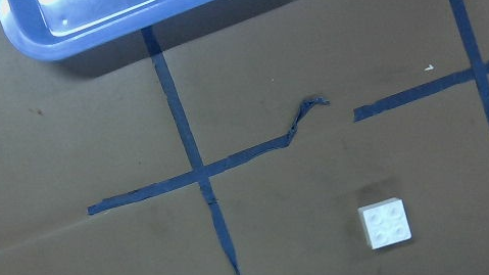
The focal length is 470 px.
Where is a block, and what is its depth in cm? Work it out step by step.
Location: (383, 219)
Endpoints: (363, 229), (406, 217)
Size in the image = √((406 - 363)² + (229 - 217)²) = 45 px
True size ≈ 3.5 cm
Depth = focal length · true size / size in the image = 470 · 3.5 / 45 = 36.6 cm
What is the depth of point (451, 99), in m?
0.381
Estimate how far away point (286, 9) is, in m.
0.379
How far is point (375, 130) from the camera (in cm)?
38.6
